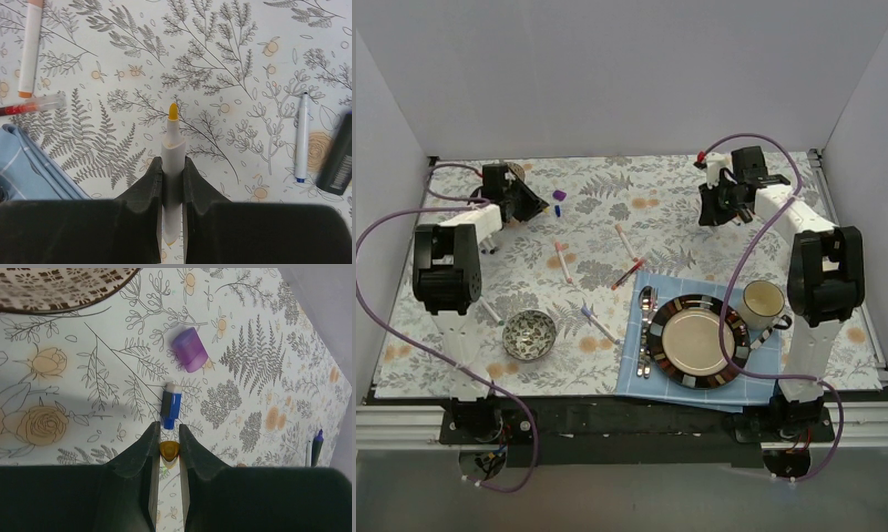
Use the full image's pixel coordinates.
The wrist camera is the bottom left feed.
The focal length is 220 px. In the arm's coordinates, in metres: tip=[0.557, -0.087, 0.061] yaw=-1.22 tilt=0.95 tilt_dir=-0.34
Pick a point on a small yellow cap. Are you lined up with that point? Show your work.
Small yellow cap: pixel (169, 451)
Where the gripper would land if it went straight down: (137, 416)
Error right in the image ≈ -0.019 m (as if seen from straight overhead; perspective puts the point's pixel right of the landing spot)
Error up in the image ≈ -0.004 m
Image right, in the arm's axes = (cos(yaw), sin(yaw)) = (cos(-1.22), sin(-1.22)) = (0.344, -0.939)
Image up, in the arm's axes = (-sin(yaw), cos(yaw)) = (0.939, 0.344)
Move = error right * image right + error up * image up = -0.019 * (0.344, -0.939) + (-0.004) * (0.939, 0.344) = (-0.010, 0.016) m
Target = tip + move = (0.557, -0.087) + (-0.010, 0.016) = (0.547, -0.071) m
Distance to move = sqrt((-0.010)^2 + 0.016^2) = 0.019 m
Lined up (within 0.02 m)? 0.019 < 0.02, so yes
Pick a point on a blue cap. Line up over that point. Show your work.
Blue cap: pixel (171, 405)
Where the gripper would land if it went straight down: (137, 416)
Error right in the image ≈ 0.026 m
Error up in the image ≈ 0.007 m
Image right, in the arm's axes = (cos(yaw), sin(yaw)) = (cos(-1.22), sin(-1.22)) = (0.344, -0.939)
Image up, in the arm's axes = (-sin(yaw), cos(yaw)) = (0.939, 0.344)
Move = error right * image right + error up * image up = 0.026 * (0.344, -0.939) + 0.007 * (0.939, 0.344) = (0.016, -0.022) m
Target = tip + move = (0.557, -0.087) + (0.016, -0.022) = (0.573, -0.109) m
Distance to move = sqrt(0.016^2 + (-0.022)^2) = 0.027 m
Already lined up (within 0.02 m)? 0.027 >= 0.02, so no
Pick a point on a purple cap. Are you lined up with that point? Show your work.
Purple cap: pixel (190, 349)
Where the gripper would land if it went straight down: (137, 416)
Error right in the image ≈ 0.042 m
Error up in the image ≈ 0.055 m
Image right, in the arm's axes = (cos(yaw), sin(yaw)) = (cos(-1.22), sin(-1.22)) = (0.344, -0.939)
Image up, in the arm's axes = (-sin(yaw), cos(yaw)) = (0.939, 0.344)
Move = error right * image right + error up * image up = 0.042 * (0.344, -0.939) + 0.055 * (0.939, 0.344) = (0.066, -0.021) m
Target = tip + move = (0.557, -0.087) + (0.066, -0.021) = (0.623, -0.108) m
Distance to move = sqrt(0.066^2 + (-0.021)^2) = 0.069 m
Lined up (within 0.02 m)? 0.069 >= 0.02, so no
